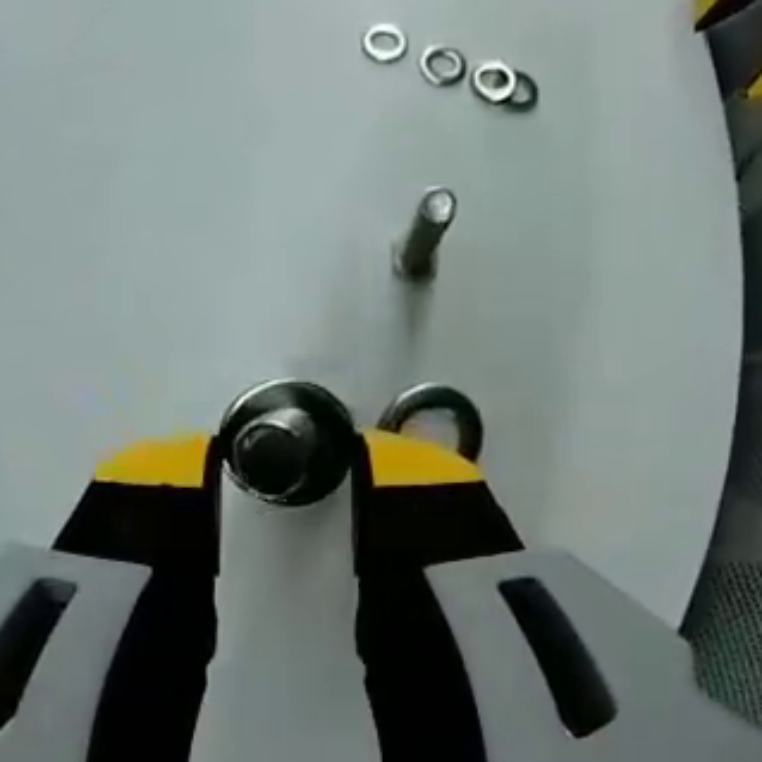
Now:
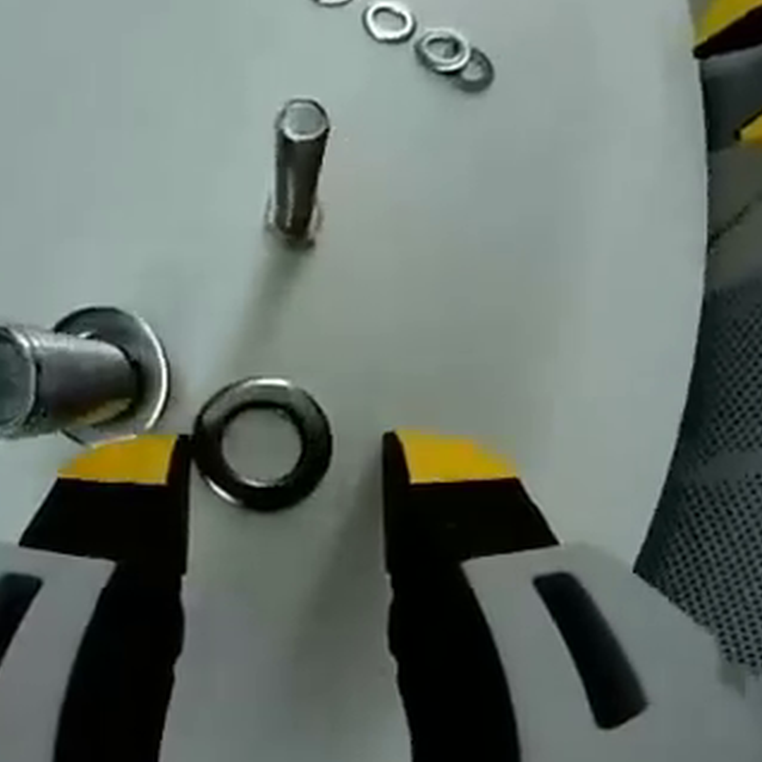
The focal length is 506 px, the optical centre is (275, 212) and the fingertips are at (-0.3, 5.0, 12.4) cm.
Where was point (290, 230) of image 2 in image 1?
[413, 271]
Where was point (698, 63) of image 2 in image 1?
[703, 34]
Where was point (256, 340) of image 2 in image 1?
[407, 361]
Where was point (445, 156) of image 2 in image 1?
[517, 180]
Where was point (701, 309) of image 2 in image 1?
[742, 260]
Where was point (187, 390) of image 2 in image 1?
[361, 412]
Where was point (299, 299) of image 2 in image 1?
[435, 324]
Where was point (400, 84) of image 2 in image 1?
[463, 121]
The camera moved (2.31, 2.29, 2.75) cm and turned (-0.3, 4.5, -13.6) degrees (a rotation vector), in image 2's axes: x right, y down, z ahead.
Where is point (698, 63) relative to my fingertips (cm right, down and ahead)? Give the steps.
Match in image 1: (703, 34)
Lens distortion: too large to triangulate
Depth ~ 17.1 cm
Right of the camera ~ 20.3 cm
Down from the camera ~ -7.2 cm
From the fingertips = (right, down, depth) - fingertips = (20.3, -7.2, 17.1) - (-0.3, 5.0, 12.4) = (20.6, -12.2, 4.7) cm
Between the fingers? no
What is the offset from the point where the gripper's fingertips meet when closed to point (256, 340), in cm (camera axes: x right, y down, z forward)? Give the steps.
Match in image 1: (407, 361)
Lens distortion: too large to triangulate
Depth ~ 13.5 cm
Right of the camera = (x - centre x) * depth / focal length = (256 - 275) * 13.5 / 506 = -0.5 cm
Down from the camera = (y - centre y) * depth / focal length = (340 - 212) * 13.5 / 506 = 3.4 cm
From the fingertips = (right, down, depth) - fingertips = (-0.5, 3.4, 13.5) - (-0.3, 5.0, 12.4) = (-0.2, -1.6, 1.1) cm
Between the fingers? maybe
